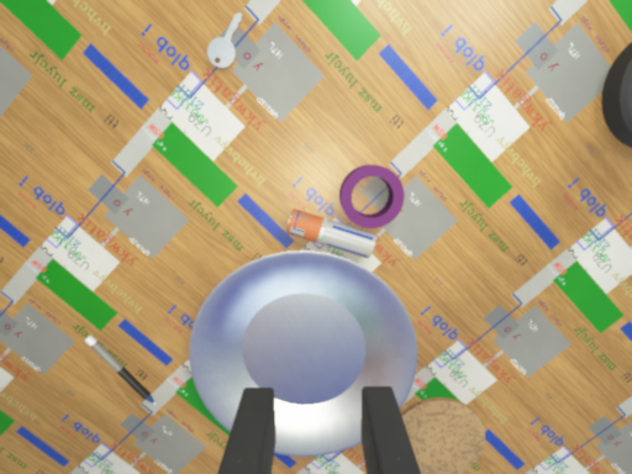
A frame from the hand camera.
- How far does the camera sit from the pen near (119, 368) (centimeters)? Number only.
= 31.7
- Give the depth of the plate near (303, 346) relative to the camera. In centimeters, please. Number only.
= 31.3
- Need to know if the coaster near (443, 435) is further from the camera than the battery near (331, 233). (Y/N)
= Y
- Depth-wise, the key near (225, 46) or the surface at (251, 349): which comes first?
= key near (225, 46)
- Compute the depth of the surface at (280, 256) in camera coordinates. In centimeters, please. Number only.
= 27.9
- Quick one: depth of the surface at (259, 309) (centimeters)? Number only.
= 30.6
